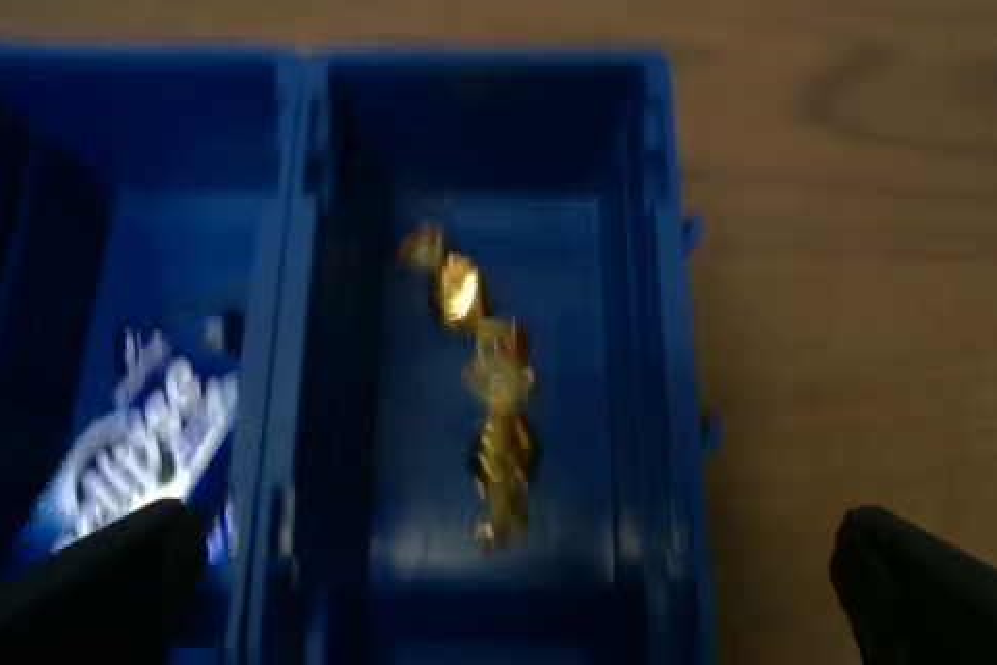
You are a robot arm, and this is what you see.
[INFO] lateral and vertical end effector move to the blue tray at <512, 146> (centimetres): left by 0.7 / up by 1.2
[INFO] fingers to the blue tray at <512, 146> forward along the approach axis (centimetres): 14.6
